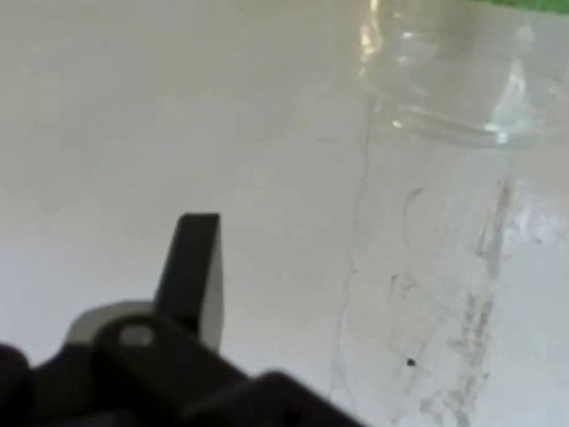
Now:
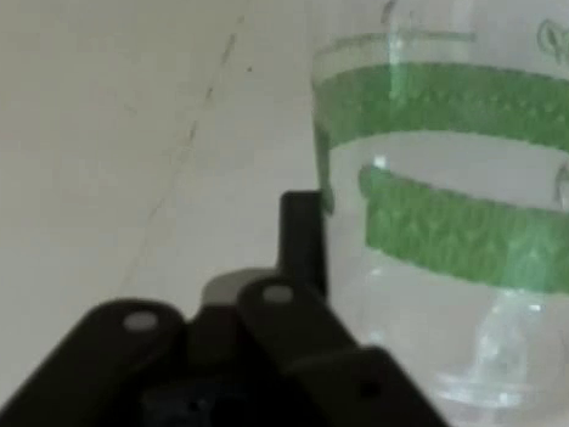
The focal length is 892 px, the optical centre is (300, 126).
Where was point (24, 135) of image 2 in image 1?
out of view
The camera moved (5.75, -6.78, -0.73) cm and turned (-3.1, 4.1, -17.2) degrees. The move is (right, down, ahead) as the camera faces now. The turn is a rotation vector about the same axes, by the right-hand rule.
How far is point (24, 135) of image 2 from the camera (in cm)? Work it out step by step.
In image 1: out of view, so can't triangulate
Depth ≈ 21.1 cm
